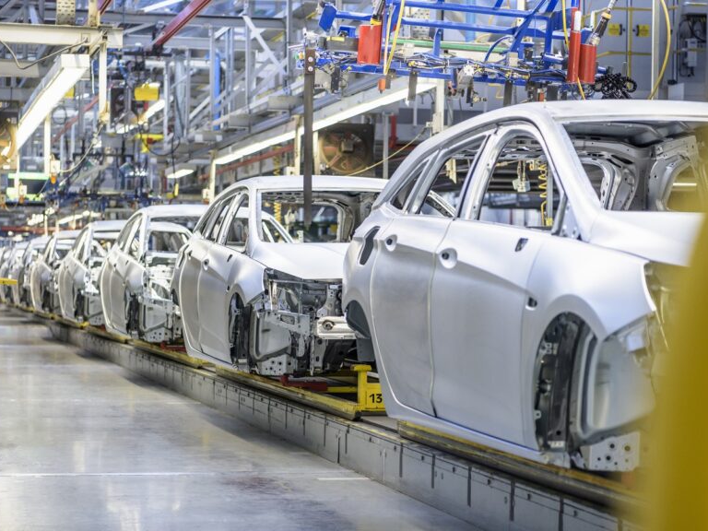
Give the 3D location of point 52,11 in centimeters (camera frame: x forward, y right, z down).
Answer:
(1628, -417, -351)

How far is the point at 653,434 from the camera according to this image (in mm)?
1147

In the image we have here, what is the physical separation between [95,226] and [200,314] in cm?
765

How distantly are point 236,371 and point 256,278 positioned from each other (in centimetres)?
151

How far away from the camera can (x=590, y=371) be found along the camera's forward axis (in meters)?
4.06

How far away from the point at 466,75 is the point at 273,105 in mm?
4460

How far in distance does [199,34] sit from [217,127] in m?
3.77

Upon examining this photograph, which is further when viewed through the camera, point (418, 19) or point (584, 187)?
point (418, 19)

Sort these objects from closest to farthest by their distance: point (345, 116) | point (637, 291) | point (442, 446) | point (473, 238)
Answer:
point (637, 291) → point (473, 238) → point (442, 446) → point (345, 116)

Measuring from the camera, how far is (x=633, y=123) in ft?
16.4

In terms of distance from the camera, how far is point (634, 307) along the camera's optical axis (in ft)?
12.4

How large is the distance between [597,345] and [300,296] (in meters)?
4.06

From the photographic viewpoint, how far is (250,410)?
9062 mm

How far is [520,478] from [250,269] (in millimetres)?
3357

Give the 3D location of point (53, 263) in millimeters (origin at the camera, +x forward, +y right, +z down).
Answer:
(19918, -5085, -39)

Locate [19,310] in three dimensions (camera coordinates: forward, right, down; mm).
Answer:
(30773, -8729, 1168)

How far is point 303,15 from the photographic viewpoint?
1489 cm

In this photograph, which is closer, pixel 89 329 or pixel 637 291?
pixel 637 291

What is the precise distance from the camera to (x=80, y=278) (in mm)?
16214

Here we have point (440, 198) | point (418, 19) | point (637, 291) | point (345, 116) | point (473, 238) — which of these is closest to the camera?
point (637, 291)

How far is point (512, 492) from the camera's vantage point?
16.8 ft

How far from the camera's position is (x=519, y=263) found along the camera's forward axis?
4430mm

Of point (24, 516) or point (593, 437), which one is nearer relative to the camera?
point (593, 437)
